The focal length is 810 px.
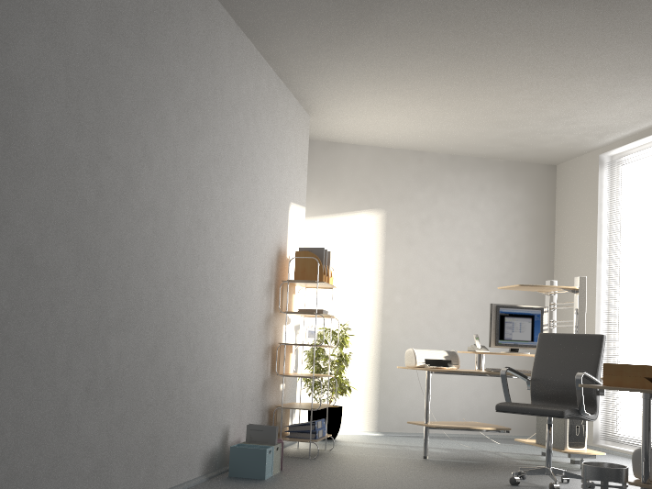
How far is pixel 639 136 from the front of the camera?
7.75 metres

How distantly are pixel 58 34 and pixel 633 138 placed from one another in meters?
6.03

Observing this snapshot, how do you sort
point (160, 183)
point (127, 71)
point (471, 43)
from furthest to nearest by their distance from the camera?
point (471, 43)
point (160, 183)
point (127, 71)

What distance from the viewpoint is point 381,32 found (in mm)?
5580

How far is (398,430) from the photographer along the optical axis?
8.34 meters

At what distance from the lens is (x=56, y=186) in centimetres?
329

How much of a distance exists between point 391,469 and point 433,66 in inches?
118

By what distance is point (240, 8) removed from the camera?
527 centimetres

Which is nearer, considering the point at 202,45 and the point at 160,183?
the point at 160,183

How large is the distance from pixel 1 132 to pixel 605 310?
6579mm

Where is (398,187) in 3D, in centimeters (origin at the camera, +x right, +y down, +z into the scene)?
(76, -59, 863)

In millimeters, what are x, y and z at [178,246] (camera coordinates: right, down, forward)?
(-832, 11, 4558)

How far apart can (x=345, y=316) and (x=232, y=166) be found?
3.23 metres

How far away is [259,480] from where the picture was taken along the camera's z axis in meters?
5.08

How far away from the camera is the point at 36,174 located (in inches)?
124

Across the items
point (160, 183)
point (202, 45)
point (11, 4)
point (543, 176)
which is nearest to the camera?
point (11, 4)

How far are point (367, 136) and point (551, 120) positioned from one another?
5.86 feet

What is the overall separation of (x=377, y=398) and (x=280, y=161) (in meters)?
2.95

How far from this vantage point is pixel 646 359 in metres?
7.43

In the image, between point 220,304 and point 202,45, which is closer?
point 202,45

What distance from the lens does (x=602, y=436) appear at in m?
8.03

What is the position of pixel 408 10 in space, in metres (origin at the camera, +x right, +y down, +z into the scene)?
(0.51, -1.46, 5.21)

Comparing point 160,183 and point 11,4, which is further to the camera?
point 160,183
